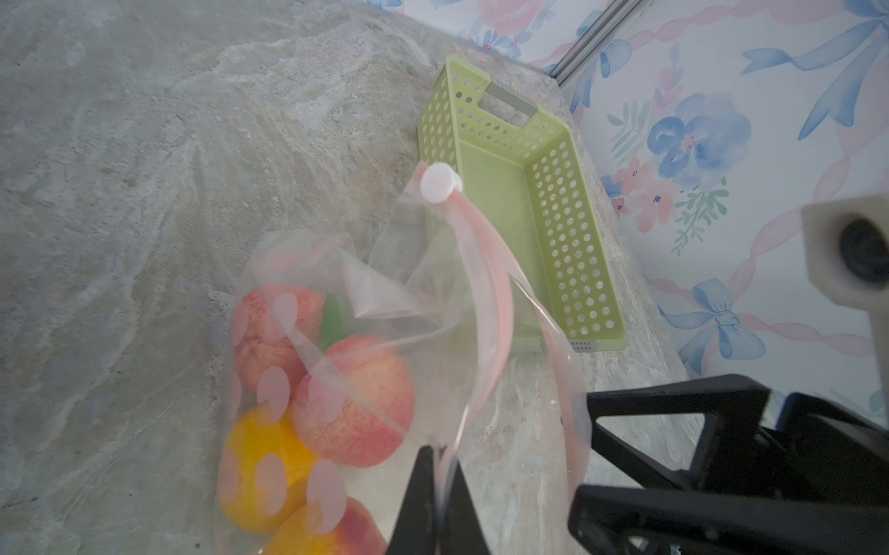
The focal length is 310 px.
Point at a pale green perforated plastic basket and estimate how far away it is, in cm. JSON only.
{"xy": [516, 166], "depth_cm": 47.8}
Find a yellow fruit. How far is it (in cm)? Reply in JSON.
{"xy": [266, 459], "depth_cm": 15.3}
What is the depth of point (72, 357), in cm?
17.6
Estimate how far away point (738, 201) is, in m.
0.523
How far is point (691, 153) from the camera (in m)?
0.562
